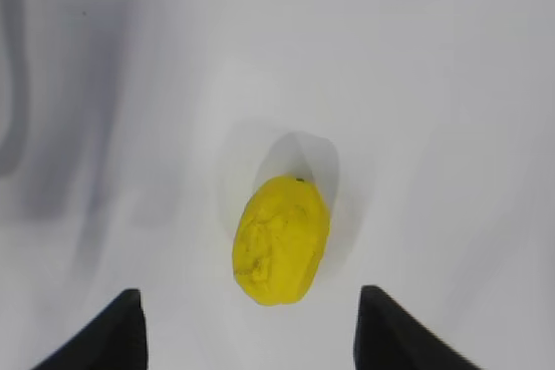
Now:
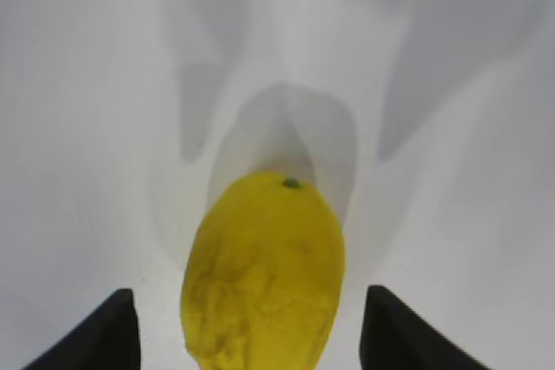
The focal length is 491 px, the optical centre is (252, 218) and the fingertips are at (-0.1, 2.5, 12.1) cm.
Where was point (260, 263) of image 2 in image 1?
[281, 214]
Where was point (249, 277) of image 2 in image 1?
[274, 221]
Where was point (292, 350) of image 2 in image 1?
[295, 269]
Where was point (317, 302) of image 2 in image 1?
[310, 239]
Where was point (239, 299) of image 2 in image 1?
[268, 233]
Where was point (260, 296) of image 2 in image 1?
[279, 231]
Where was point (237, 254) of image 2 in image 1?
[269, 209]
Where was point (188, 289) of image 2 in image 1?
[239, 233]
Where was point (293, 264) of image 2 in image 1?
[298, 216]
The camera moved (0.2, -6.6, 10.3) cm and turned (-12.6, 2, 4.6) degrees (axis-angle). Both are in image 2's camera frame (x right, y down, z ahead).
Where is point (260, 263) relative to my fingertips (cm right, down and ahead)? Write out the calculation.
Match in image 1: (281, 214)
Lens distortion: small
With the camera's turn undone = (281, 214) rotated by (12.6, -2, -4.6) degrees = (259, 103)
Shift in y = 103 − 263 = -160 px
Pixels from centre = 103 − 218 = -115 px
Depth = (focal length × move down − pixels from centre × move ahead) / shift = (491 × (-6.6) − (-115) × 10.3) / (-160) = (-3240.6 − (-1184.5)) / (-160) = -2056.1 / (-160) = 12.9 cm
Right of the camera = (x − centre x) × depth / focal length = (260 − 252) × 12.9 / 491 = 0.2 cm
Down from the camera = (y − centre y) × depth / focal length = (263 − 218) × 12.9 / 491 = 1.2 cm
Offset = (right, down, depth) − fingertips = (0.2, 1.2, 12.9) − (-0.1, 2.5, 12.1) = (0.3, -1.3, 0.8) cm
Between the fingers? maybe
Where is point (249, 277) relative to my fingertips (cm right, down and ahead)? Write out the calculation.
Match in image 1: (274, 221)
Lens distortion: small
With the camera's turn undone = (274, 221) rotated by (12.6, -2, -4.6) degrees = (253, 110)
Shift in y = 110 − 277 = -167 px
Pixels from centre = 110 − 218 = -108 px
Depth = (focal length × move down − pixels from centre × move ahead) / shift = (491 × (-6.6) − (-108) × 10.3) / (-167) = (-3240.6 − (-1112.4)) / (-167) = -2128.2 / (-167) = 12.7 cm
Right of the camera = (x − centre x) × depth / focal length = (249 − 252) × 12.7 / 491 = -0.1 cm
Down from the camera = (y − centre y) × depth / focal length = (277 − 218) × 12.7 / 491 = 1.5 cm
Offset = (right, down, depth) − fingertips = (-0.1, 1.5, 12.7) − (-0.1, 2.5, 12.1) = (0.0, -1.0, 0.6) cm
Between the fingers? maybe
